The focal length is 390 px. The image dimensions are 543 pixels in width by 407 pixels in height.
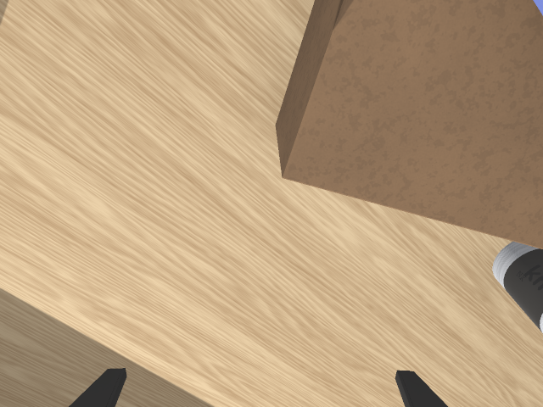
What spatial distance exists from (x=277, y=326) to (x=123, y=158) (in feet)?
0.568

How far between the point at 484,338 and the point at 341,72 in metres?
0.284

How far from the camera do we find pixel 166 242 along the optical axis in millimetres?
276

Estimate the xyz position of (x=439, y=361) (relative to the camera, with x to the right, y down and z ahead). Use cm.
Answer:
(14.4, 13.5, 33.7)

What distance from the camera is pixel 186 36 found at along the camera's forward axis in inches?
8.52

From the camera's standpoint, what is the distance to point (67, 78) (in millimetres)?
225

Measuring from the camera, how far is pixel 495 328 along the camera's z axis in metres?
0.321

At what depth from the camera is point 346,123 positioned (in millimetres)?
156

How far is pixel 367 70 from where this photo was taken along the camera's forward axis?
0.481 ft

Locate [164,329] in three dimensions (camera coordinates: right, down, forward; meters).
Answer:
(-0.085, 0.100, 0.312)

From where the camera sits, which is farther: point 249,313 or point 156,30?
point 249,313

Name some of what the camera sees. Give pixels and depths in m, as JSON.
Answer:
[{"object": "box", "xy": [422, 110], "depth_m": 0.154}]

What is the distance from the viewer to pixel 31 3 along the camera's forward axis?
207 millimetres

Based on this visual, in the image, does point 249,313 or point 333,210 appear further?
point 249,313

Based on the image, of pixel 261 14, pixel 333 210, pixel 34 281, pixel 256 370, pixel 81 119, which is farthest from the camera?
pixel 256 370

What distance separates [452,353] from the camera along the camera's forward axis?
333mm

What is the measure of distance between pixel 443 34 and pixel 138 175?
18.9 cm

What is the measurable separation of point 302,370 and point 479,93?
26.9 cm
